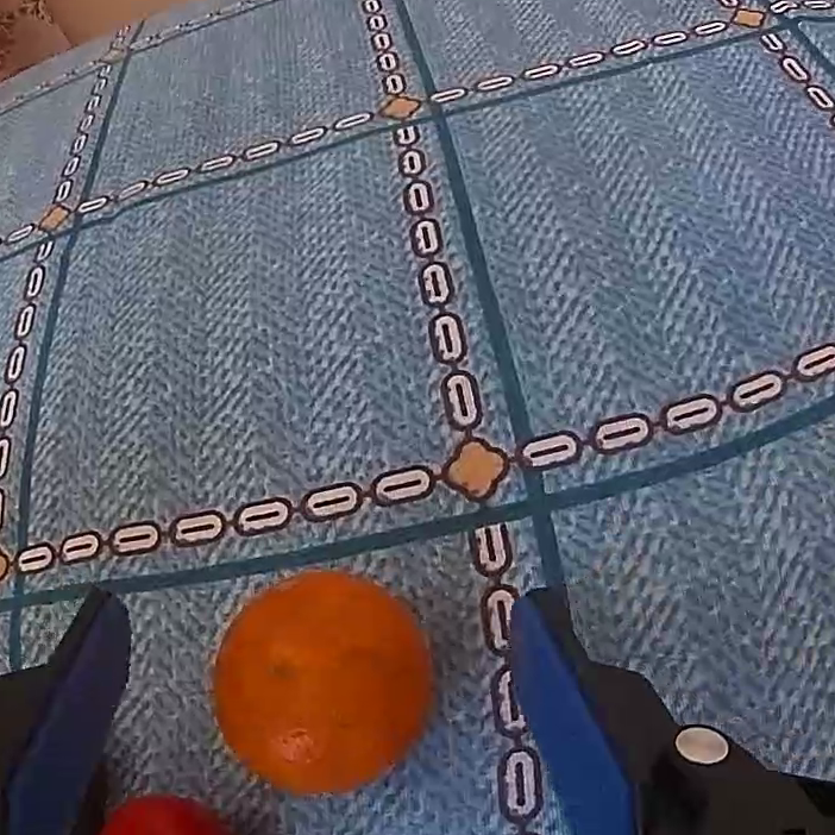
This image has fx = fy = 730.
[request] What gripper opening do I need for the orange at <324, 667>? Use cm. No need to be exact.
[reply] 4 cm.
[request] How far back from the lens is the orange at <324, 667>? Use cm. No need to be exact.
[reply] 11 cm.
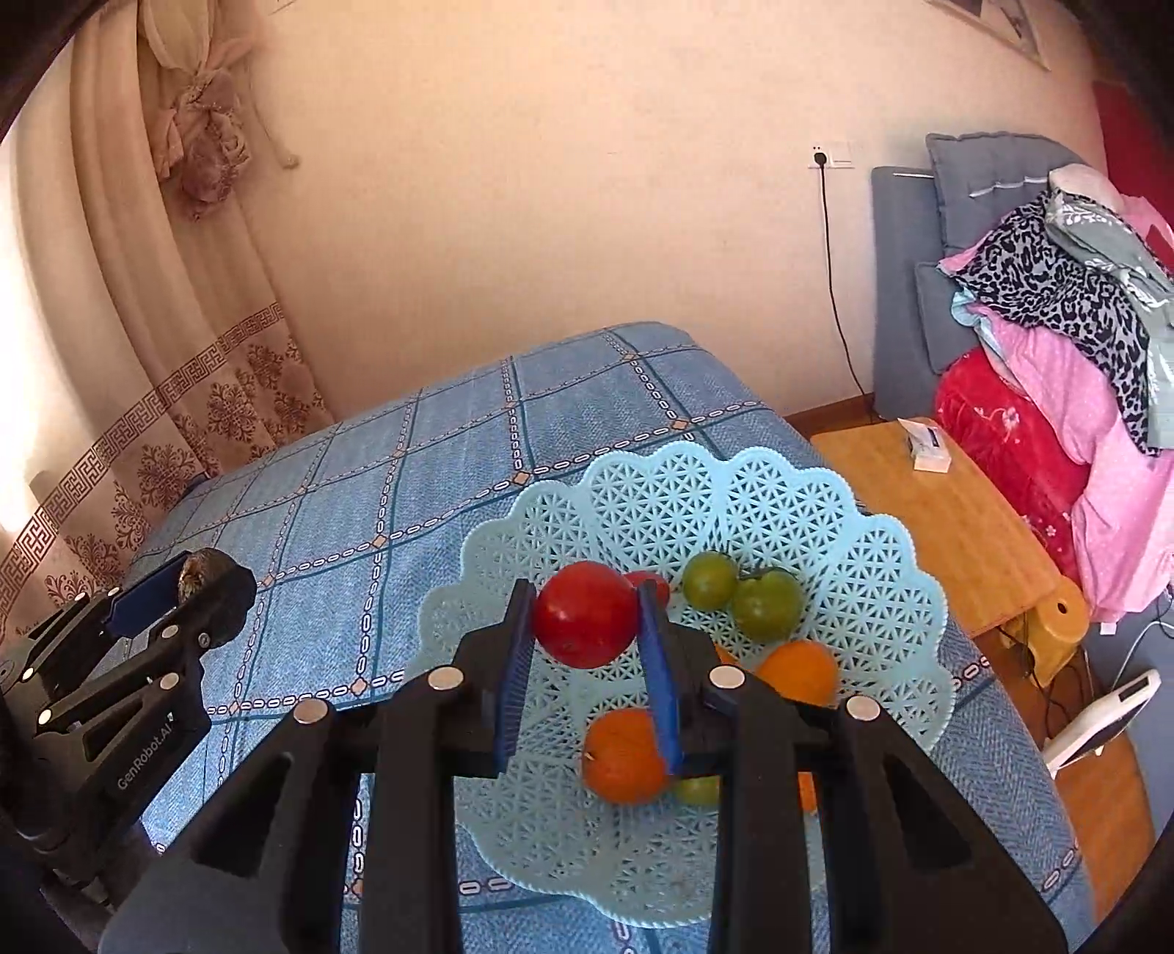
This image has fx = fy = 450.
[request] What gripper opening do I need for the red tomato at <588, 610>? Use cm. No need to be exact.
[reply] 3 cm.
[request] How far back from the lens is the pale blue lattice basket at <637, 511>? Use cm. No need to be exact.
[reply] 25 cm.
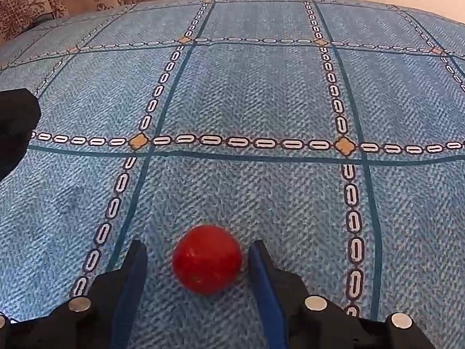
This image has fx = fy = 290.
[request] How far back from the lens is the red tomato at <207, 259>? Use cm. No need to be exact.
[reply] 11 cm.
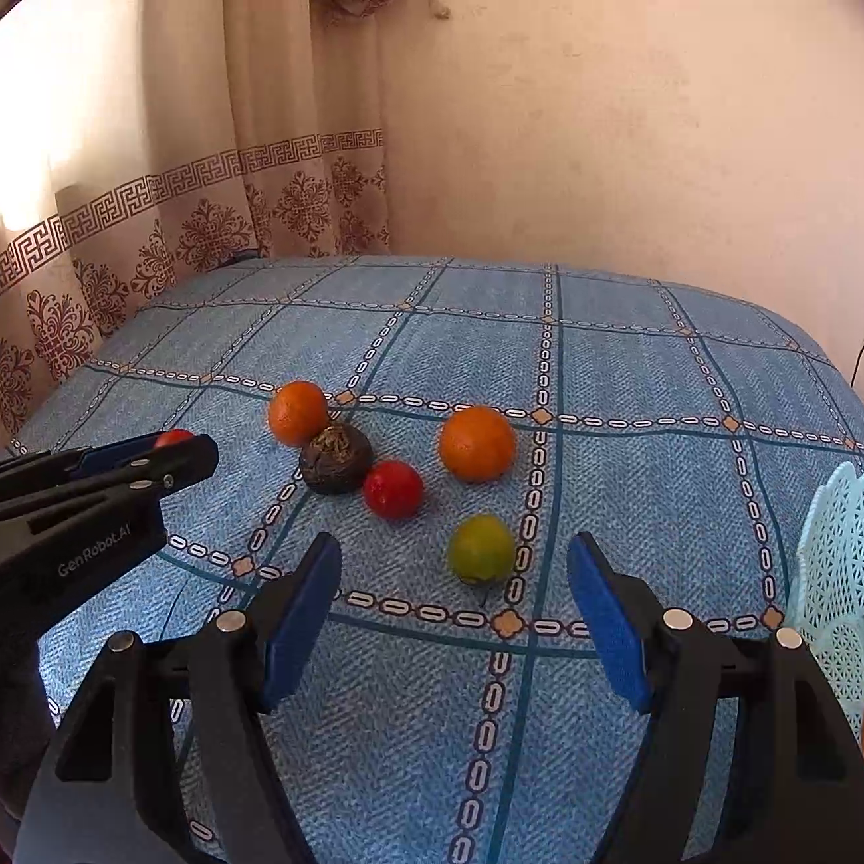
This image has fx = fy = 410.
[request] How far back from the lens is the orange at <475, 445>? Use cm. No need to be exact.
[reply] 19 cm.
